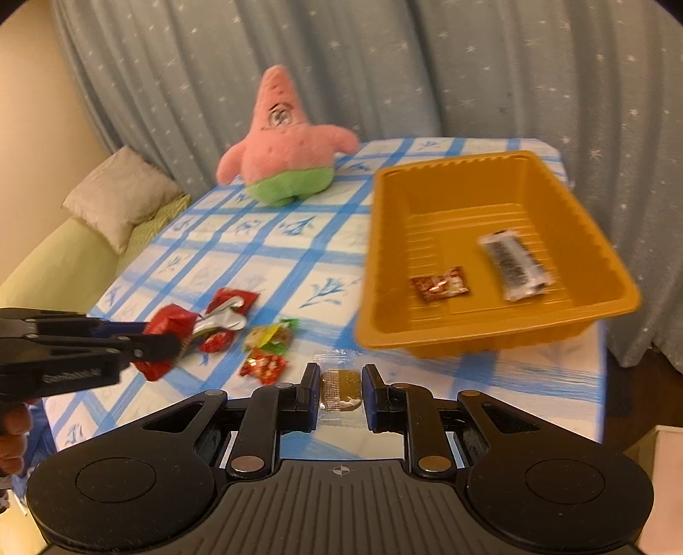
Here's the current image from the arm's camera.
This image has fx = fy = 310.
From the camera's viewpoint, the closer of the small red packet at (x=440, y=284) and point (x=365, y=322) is point (x=365, y=322).
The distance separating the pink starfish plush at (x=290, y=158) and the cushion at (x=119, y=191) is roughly one hundred eight centimetres.
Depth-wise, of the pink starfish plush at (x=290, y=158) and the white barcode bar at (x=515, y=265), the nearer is the white barcode bar.
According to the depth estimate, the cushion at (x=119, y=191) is one hundred eight centimetres from the camera.
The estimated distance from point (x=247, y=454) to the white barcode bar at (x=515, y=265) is twenty-eight centimetres.
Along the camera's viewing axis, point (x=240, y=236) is fifty-two centimetres out.
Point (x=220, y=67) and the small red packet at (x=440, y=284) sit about ninety-four centimetres from each other.
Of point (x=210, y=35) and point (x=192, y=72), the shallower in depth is point (x=210, y=35).
